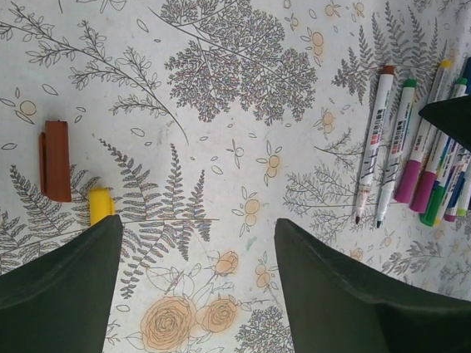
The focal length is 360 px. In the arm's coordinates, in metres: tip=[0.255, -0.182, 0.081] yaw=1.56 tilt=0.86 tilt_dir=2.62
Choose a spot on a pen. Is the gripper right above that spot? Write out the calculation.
Pen: pixel (386, 78)
Where the gripper would land: (139, 193)
Gap right in the image ≈ 0.212 m
Gap up in the image ≈ 0.080 m
Image right, in the arm's axes = (cos(yaw), sin(yaw)) = (cos(1.56), sin(1.56)) = (0.011, 1.000)
Image up, in the arm's axes = (-sin(yaw), cos(yaw)) = (-1.000, 0.011)
Move = gap right * image right + gap up * image up = 0.212 * (0.011, 1.000) + 0.080 * (-1.000, 0.011) = (-0.078, 0.213) m
Goal = tip + move = (0.255, -0.182) + (-0.078, 0.213) = (0.177, 0.031) m
Length of the move = sqrt((-0.078)^2 + 0.213^2) = 0.227 m
Lined up (within 0.02 m)? 0.227 >= 0.02, so no
